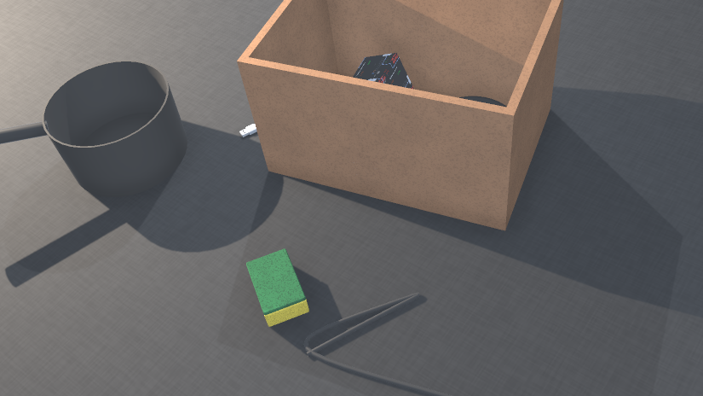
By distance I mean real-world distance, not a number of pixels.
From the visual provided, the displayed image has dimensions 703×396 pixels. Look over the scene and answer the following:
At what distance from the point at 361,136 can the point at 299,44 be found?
217 mm

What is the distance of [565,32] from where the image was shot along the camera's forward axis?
1.307m

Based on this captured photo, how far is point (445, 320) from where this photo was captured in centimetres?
95.6

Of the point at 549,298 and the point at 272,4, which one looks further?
the point at 272,4

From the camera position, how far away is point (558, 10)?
3.312ft

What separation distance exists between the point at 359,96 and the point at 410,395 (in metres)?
0.379

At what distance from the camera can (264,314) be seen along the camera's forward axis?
95.5cm

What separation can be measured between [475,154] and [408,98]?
11.5 cm

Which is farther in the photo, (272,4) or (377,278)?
(272,4)

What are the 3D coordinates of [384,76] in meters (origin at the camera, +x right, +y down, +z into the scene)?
(0.051, -0.187, 1.139)

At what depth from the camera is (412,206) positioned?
1.085 metres

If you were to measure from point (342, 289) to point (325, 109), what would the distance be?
0.804 ft

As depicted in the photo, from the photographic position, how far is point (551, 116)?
46.26 inches

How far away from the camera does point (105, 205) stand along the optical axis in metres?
1.158

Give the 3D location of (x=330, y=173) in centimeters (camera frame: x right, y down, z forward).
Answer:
(-3.2, -3.6, 110.6)

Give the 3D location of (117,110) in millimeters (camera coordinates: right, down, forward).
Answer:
(-406, -151, 1275)

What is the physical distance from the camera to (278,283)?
3.213 ft

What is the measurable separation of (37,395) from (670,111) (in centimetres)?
100.2

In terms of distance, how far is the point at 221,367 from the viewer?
948mm

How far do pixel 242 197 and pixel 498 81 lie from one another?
1.447 feet
